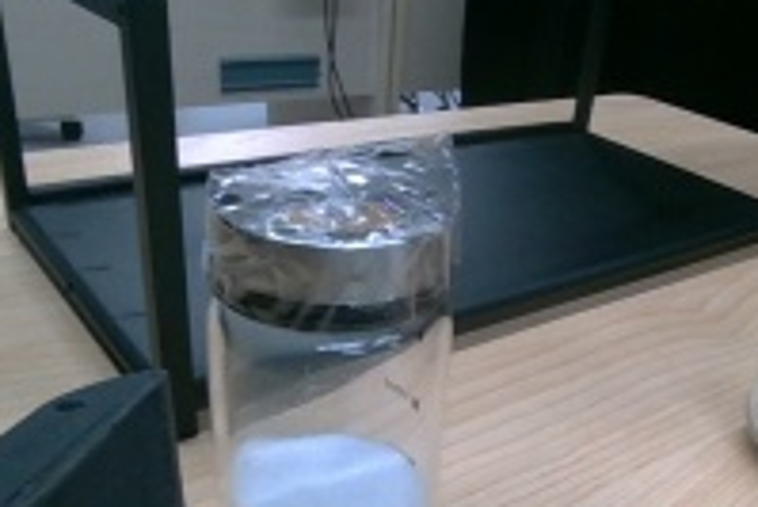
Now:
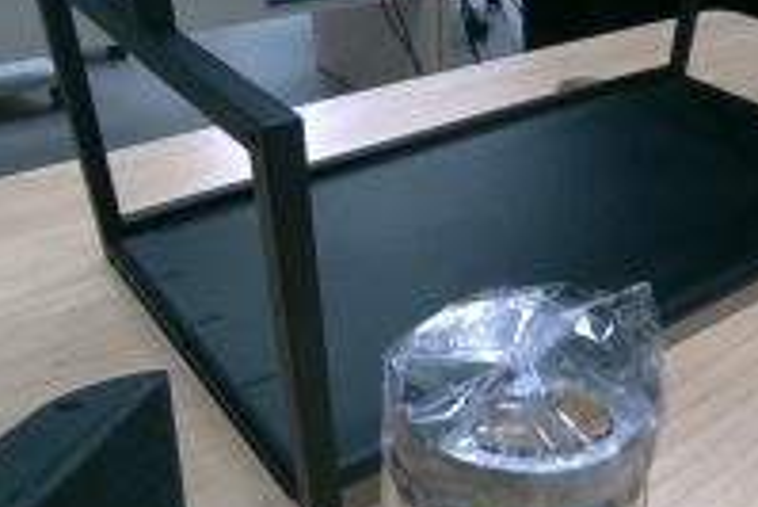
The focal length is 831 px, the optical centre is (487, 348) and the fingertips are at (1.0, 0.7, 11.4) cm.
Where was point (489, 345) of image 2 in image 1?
[307, 180]
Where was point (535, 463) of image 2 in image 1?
[326, 242]
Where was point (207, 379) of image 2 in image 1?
[86, 316]
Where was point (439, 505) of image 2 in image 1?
[241, 288]
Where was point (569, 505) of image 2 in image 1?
[356, 286]
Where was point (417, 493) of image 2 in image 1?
[224, 282]
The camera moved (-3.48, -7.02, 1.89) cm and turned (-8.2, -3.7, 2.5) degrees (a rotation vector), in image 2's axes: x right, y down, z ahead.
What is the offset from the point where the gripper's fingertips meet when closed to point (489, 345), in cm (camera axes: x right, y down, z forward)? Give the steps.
In image 1: (307, 180)
Lens distortion: small
Without the rotation = (307, 180) rotated by (8.2, 3.7, -2.5) degrees = (347, 62)
Shift in y = 62 - 345 = -283 px
Pixels from centre = 62 - 348 = -286 px
Depth = (focal length * move down - pixels from centre * move ahead) / shift = (831 * (-7.02) - (-286) * 1.89) / (-283) = (-5833.62 - (-540.54)) / (-283) = -5293.08 / (-283) = 18.7 cm
Right of the camera = (x - centre x) * depth / focal length = (489 - 487) * 18.7 / 831 = 0.0 cm
Down from the camera = (y - centre y) * depth / focal length = (345 - 348) * 18.7 / 831 = -0.1 cm
Offset = (right, down, depth) - fingertips = (0.0, -0.1, 18.7) - (1.0, 0.7, 11.4) = (-1.0, -0.8, 7.3) cm
Would closing now pinch that exact spot? no
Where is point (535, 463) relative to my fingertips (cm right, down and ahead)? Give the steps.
In image 1: (326, 242)
Lens distortion: small
Without the rotation = (326, 242) rotated by (8.2, 3.7, -2.5) degrees = (370, 126)
Shift in y = 126 - 463 = -337 px
Pixels from centre = 126 - 348 = -222 px
Depth = (focal length * move down - pixels from centre * move ahead) / shift = (831 * (-7.02) - (-222) * 1.89) / (-337) = (-5833.62 - (-419.58)) / (-337) = -5414.04 / (-337) = 16.1 cm
Right of the camera = (x - centre x) * depth / focal length = (535 - 487) * 16.1 / 831 = 0.9 cm
Down from the camera = (y - centre y) * depth / focal length = (463 - 348) * 16.1 / 831 = 2.2 cm
Offset = (right, down, depth) - fingertips = (0.9, 2.2, 16.1) - (1.0, 0.7, 11.4) = (-0.1, 1.5, 4.7) cm
Would closing now pinch that exact spot? no
